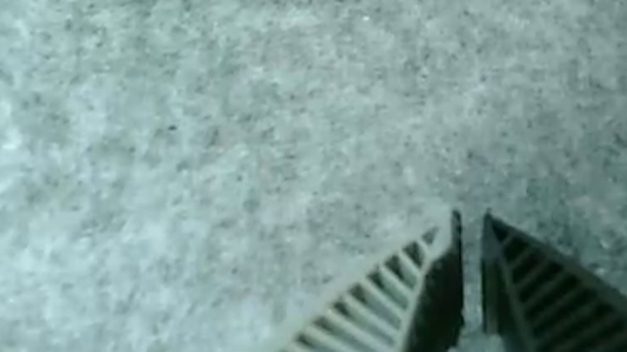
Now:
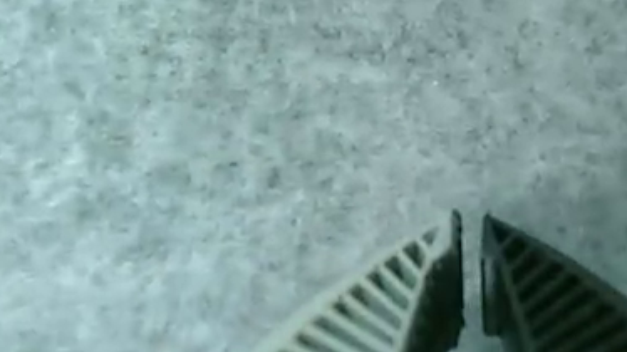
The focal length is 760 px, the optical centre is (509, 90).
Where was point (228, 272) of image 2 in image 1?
[183, 235]
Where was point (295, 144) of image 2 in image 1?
[232, 100]
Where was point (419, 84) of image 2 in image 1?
[350, 22]
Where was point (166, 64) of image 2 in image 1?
[92, 36]
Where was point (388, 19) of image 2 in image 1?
out of view
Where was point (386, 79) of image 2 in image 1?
[316, 21]
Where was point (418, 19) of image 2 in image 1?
out of view
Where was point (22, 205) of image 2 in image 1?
out of view
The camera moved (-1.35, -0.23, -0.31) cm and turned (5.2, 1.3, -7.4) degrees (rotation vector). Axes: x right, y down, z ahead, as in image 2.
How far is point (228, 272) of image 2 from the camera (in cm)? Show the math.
In image 1: (183, 235)
Lens distortion: small
With the camera's turn undone = (183, 235) rotated by (-5.2, -1.3, 7.4) degrees = (135, 264)
Shift in x = 135 − 228 = -93 px
Pixels from centre = 135 − 509 = -374 px
Depth = (focal length × move right − pixels from centre × move ahead) ÷ shift = (760 × (-1.35) − (-374) × (-0.31)) ÷ (-93) = (-1026 − 115.94) ÷ (-93) = -1141.94 ÷ (-93) = 12.3 cm
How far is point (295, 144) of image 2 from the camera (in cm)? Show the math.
In image 1: (232, 100)
Lens distortion: small
With the camera's turn undone = (232, 100) rotated by (-5.2, -1.3, 7.4) degrees = (208, 132)
Shift in x = 208 − 295 = -87 px
Pixels from centre = 208 − 509 = -301 px
Depth = (focal length × move right − pixels from centre × move ahead) ÷ shift = (760 × (-1.35) − (-301) × (-0.31)) ÷ (-87) = (-1026 − 93.31) ÷ (-87) = -1119.31 ÷ (-87) = 12.9 cm
